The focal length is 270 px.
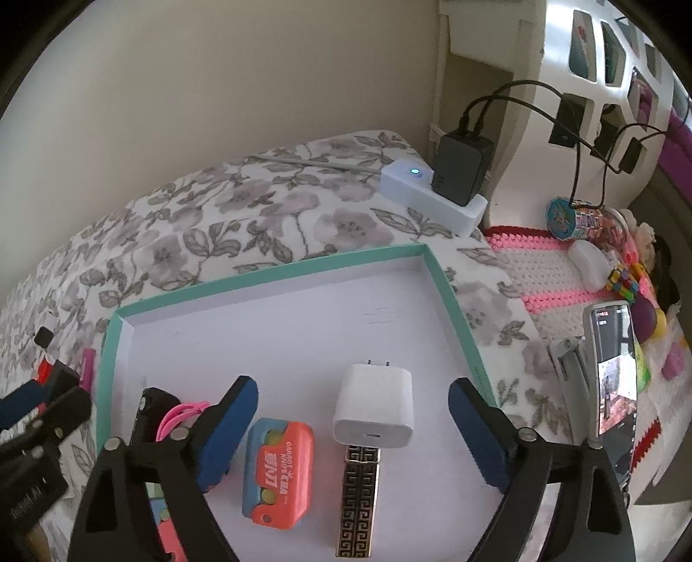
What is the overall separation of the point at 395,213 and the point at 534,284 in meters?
0.168

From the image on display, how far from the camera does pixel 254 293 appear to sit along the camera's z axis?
0.207 m

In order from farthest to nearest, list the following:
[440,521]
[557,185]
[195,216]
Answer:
[195,216] > [557,185] > [440,521]

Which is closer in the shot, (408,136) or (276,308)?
(276,308)

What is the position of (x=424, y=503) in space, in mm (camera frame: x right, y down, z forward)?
(47, 127, 130)

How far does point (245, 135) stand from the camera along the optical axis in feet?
1.184

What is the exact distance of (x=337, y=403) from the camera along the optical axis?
0.449 ft

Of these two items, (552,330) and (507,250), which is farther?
(507,250)

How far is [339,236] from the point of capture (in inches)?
9.86

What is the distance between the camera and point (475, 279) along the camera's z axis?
220 millimetres

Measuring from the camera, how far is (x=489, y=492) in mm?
128

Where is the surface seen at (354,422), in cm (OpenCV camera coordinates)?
(0.2, 5.9, 12.4)

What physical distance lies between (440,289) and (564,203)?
0.225m

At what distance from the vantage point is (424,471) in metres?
0.142

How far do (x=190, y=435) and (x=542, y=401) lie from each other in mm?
225

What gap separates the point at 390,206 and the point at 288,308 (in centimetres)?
15.8

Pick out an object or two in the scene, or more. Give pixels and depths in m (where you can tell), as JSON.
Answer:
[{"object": "white power strip", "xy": [432, 197], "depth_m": 0.243}, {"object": "stand", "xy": [574, 389]}, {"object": "black adapter", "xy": [462, 166], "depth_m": 0.196}, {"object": "white charger plug", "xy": [373, 407], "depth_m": 0.130}, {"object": "teal-rimmed white tray", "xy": [268, 276], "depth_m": 0.198}, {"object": "pink clip", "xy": [179, 415], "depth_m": 0.140}]

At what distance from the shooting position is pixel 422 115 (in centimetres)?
40.0
